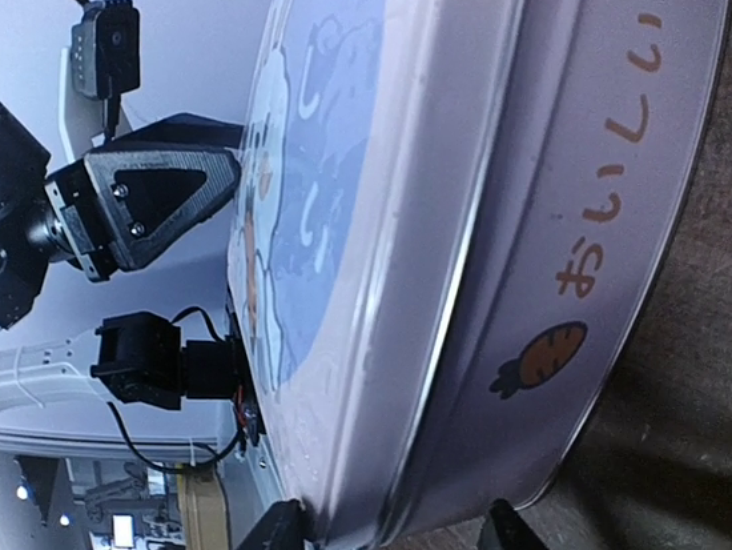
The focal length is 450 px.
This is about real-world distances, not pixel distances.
| the spot at column 24, row 69 / the spot at column 196, row 35 distance | 249 millimetres |
| the spot at column 196, row 35 depth | 529 millimetres |
| the spot at column 88, row 269 depth (from camera) | 210 millimetres |
| point-to-point distance the spot at column 88, row 269–the spot at column 356, row 432 | 206 millimetres |
| depth reading for the spot at column 356, row 432 | 67 millimetres |
| distance camera to the spot at column 24, row 69 | 447 millimetres |
